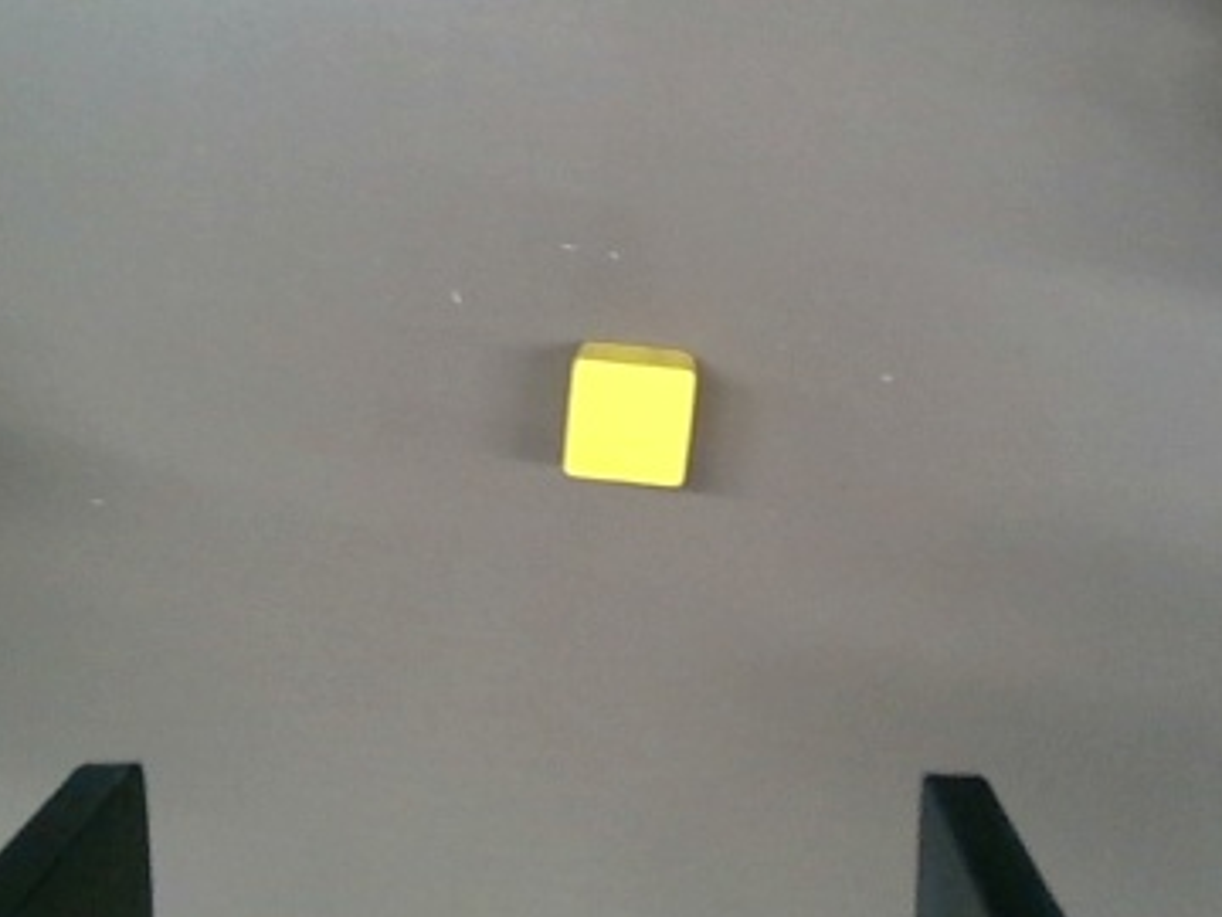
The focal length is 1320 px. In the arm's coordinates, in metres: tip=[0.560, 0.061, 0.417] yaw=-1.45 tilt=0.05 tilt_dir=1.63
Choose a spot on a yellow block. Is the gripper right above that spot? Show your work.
Yellow block: pixel (629, 422)
Spot straight below the gripper: (640, 370)
Offset right in the picture ≈ -0.005 m
Offset up in the picture ≈ -0.022 m
Picture right, in the arm's axes = (cos(yaw), sin(yaw)) = (cos(-1.45), sin(-1.45)) = (0.121, -0.993)
Picture up, in the arm's axes = (-sin(yaw), cos(yaw)) = (0.993, 0.121)
Move = offset right × picture right + offset up × picture up = -0.005 × (0.121, -0.993) + (-0.022) × (0.993, 0.121) = (-0.022, 0.002) m
New position = tip + move = (0.560, 0.061) + (-0.022, 0.002) = (0.538, 0.063) m
Distance to move = √((-0.022)² + 0.002²) = 0.022 m
Lined up (within 0.02 m)? 0.022 ≥ 0.02, so no
